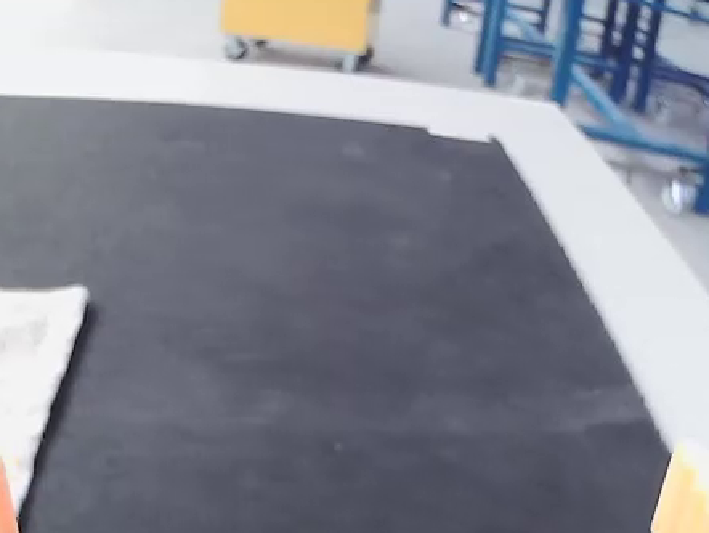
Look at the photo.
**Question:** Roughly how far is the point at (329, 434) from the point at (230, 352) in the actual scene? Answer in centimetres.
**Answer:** Roughly 8.5 cm.

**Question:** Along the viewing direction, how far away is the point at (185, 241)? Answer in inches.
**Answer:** Roughly 23.4 in.

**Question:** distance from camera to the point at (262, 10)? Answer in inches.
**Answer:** Roughly 150.2 in.

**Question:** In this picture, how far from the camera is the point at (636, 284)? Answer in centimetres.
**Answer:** Roughly 66.5 cm.

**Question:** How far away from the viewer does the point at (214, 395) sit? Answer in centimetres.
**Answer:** Roughly 44.5 cm.

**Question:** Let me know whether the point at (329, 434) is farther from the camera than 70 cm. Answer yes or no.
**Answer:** No.

